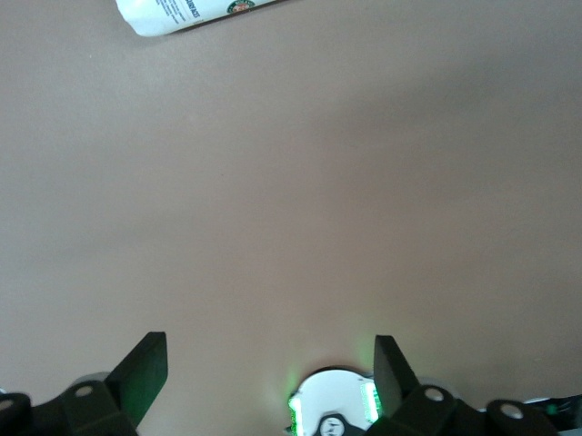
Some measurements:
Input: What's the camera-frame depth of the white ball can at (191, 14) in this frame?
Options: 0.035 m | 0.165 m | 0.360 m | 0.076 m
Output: 0.360 m
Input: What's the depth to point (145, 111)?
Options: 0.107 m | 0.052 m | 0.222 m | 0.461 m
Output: 0.461 m
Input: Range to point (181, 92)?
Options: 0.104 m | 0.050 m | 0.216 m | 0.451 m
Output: 0.451 m
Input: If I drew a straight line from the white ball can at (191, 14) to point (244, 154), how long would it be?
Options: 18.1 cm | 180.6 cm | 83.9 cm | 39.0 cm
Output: 18.1 cm
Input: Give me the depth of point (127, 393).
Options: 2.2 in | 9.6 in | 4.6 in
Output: 4.6 in
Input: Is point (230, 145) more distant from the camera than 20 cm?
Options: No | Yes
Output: Yes
